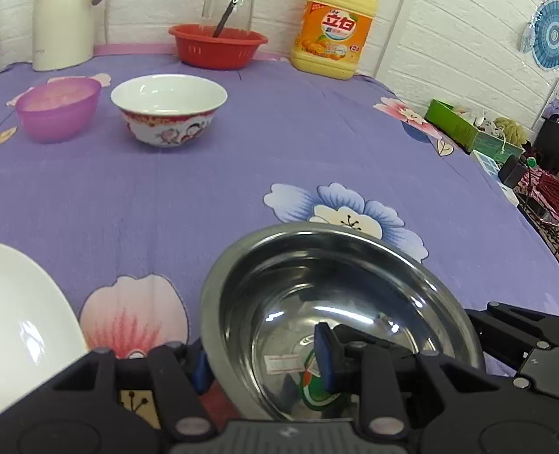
Locate the steel bowl and estimate the distance from the camera (cm). Write "N/A" for anything that's not in the picture.
=> <339, 310>, 18.0 cm
camera to the purple counter located at <193, 186> distance pls
Report lengths in cm. Answer in a sentence. Write "N/A" for anything that's not in the picture.
=> I'd say 26.6 cm.
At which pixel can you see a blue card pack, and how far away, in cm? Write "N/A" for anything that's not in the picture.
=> N/A
Estimate depth: the surface at <242, 162>. Report lengths in cm. Tell me briefly.
=> Approximately 30.8 cm.
